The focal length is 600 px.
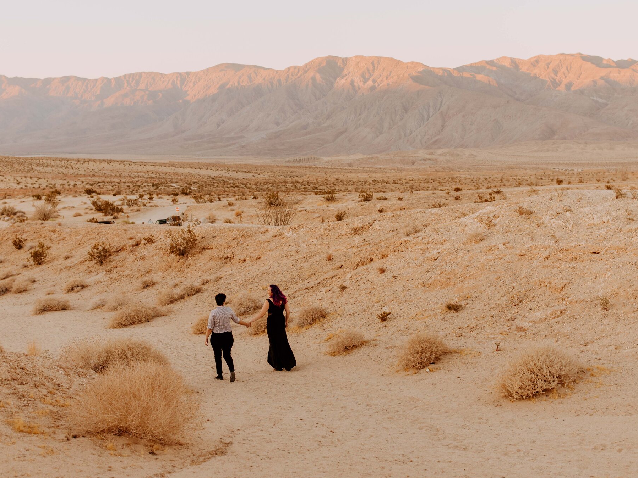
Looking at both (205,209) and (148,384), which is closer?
(148,384)

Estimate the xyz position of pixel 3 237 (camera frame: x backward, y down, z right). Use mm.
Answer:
(-26055, -92, -13514)

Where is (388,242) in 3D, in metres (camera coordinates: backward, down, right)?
(-16.79, 0.09, 1.94)

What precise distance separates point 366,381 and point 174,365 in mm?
3728

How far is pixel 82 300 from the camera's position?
18.7m

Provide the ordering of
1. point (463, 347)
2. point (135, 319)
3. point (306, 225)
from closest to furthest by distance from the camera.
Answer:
point (463, 347), point (135, 319), point (306, 225)

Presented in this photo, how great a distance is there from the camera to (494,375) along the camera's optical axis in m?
9.69

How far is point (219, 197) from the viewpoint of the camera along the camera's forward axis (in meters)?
44.1

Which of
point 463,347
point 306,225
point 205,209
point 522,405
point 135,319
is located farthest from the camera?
point 205,209

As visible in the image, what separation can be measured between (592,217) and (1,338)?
14.6 m

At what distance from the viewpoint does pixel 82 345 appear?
10.6 m

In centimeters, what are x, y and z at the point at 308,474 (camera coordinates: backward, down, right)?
(-606, 234, -10)

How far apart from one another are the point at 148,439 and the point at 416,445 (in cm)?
306

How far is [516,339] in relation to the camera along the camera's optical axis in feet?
36.5

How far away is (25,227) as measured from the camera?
86.1 ft

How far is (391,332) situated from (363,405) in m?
3.84

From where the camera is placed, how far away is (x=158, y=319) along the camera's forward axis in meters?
16.0

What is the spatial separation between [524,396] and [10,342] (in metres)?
11.5

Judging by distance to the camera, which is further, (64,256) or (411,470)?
(64,256)

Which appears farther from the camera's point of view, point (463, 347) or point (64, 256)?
point (64, 256)

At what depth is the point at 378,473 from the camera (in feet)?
20.1

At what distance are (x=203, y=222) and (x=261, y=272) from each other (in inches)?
490

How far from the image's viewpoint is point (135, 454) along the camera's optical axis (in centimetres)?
636
